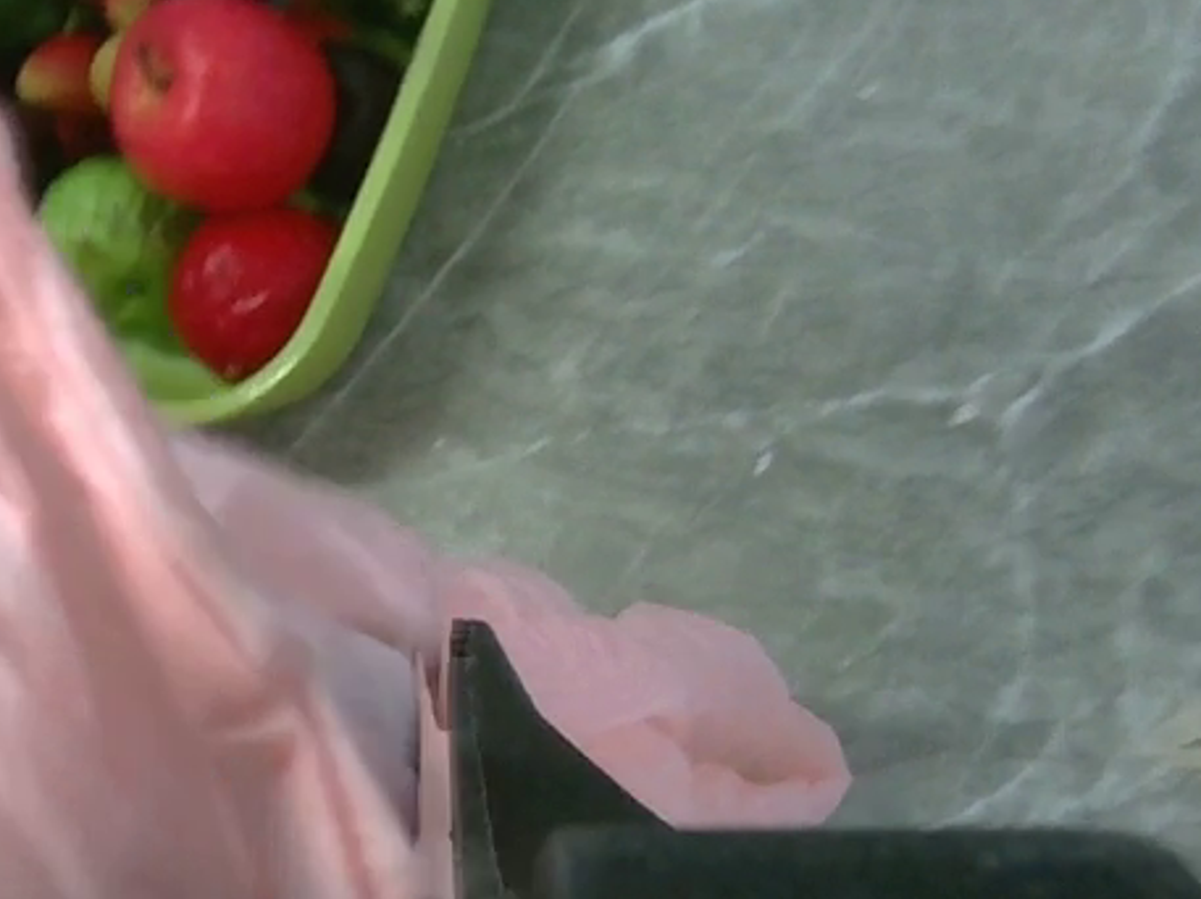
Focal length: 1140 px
how far is the lime-green tray at x=258, y=398 from the red apple at x=222, y=85 in real life Answer: ~4.2 inches
For my lab report, what is the width of the red apple at x=222, y=85? Answer: ~3.1 inches
Estimate the camera's range to the lime-green tray. Answer: ~16.1 inches
Can you tell how far the red apple at x=222, y=85 is from the camera? Answer: ~15.3 inches
